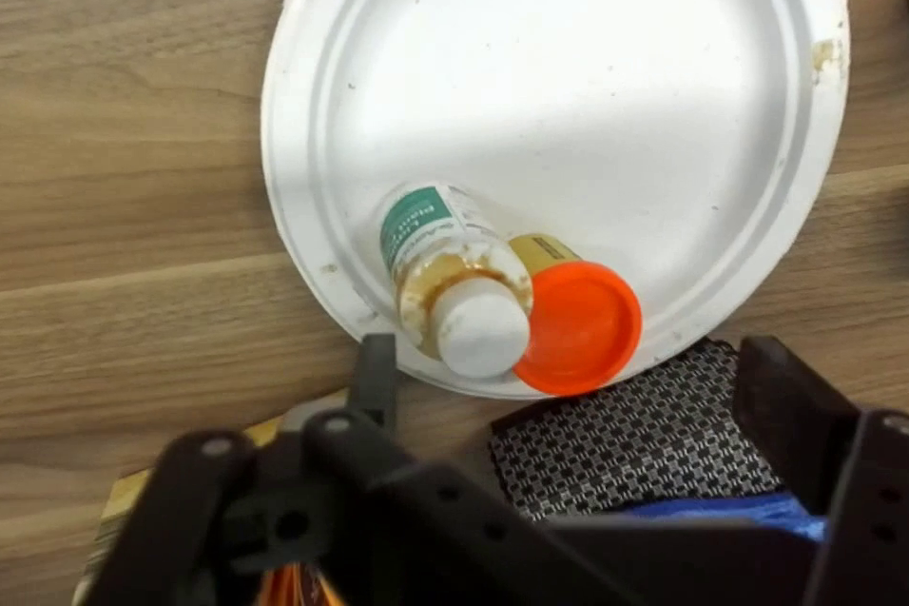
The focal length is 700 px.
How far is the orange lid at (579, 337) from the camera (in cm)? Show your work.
Actual span ≈ 5.0 cm
Endpoints: (567, 396), (596, 263)
Span in the image = √((596 - 567)² + (396 - 263)²) = 136 px
Depth = focal length · actual span / span in the image = 700 · 5.0 / 136 = 25.7 cm
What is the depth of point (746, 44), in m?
0.267
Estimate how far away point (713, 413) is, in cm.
27.4
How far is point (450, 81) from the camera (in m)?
0.257
